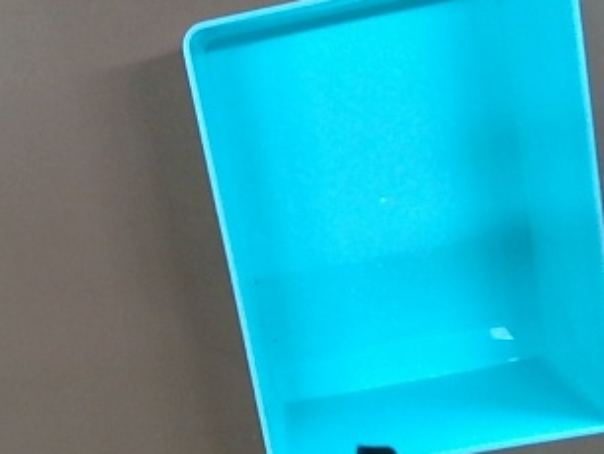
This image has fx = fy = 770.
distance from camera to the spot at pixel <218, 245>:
0.595 m.
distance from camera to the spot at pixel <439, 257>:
0.612 m.
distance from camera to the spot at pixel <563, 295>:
0.580 m.
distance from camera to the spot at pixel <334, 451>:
0.563 m.
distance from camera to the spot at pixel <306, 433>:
0.588 m.
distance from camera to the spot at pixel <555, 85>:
0.531 m.
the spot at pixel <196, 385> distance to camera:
0.618 m.
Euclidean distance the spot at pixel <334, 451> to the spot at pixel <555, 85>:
0.294 m.
